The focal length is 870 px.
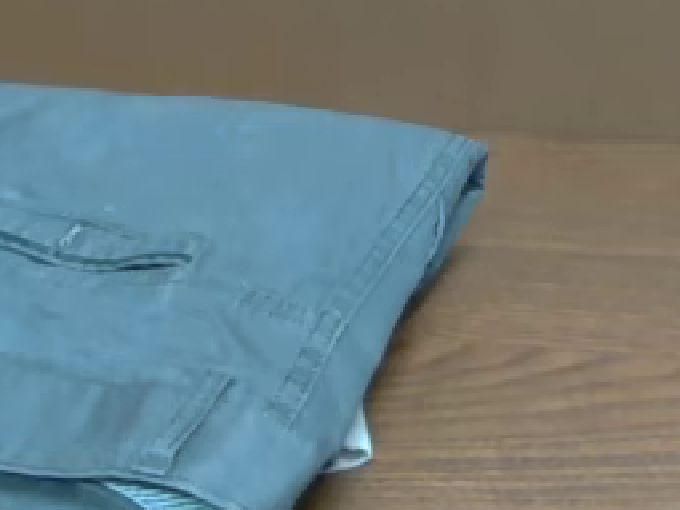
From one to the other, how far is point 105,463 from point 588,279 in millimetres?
272

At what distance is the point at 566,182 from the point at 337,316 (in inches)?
10.57

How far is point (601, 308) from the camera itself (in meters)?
0.42

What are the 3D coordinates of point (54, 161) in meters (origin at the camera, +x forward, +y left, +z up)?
(0.400, 0.126, 0.042)

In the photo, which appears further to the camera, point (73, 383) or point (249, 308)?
point (249, 308)

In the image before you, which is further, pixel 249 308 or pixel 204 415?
pixel 249 308

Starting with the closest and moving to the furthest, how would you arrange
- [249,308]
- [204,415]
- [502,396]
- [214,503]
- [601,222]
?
[214,503]
[204,415]
[249,308]
[502,396]
[601,222]

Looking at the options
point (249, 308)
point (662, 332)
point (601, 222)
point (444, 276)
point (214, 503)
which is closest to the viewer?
point (214, 503)

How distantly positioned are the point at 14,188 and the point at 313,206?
0.423ft

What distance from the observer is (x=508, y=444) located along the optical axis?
342 mm

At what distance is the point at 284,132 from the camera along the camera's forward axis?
16.26 inches

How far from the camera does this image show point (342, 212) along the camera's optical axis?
36.2 centimetres

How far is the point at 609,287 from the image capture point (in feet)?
1.43

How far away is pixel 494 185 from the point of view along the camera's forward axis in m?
0.53

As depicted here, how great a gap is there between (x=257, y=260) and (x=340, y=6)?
0.29m

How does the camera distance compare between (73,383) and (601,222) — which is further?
(601,222)

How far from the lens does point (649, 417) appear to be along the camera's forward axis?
0.35 metres

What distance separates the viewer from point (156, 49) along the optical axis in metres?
0.61

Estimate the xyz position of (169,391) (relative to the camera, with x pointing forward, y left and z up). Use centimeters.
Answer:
(28.1, 5.3, -4.3)

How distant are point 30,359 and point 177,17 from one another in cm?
35.2

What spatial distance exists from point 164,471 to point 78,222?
148 mm

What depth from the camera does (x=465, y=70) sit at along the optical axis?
581 millimetres

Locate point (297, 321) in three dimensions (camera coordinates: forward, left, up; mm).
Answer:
(311, 14, -23)
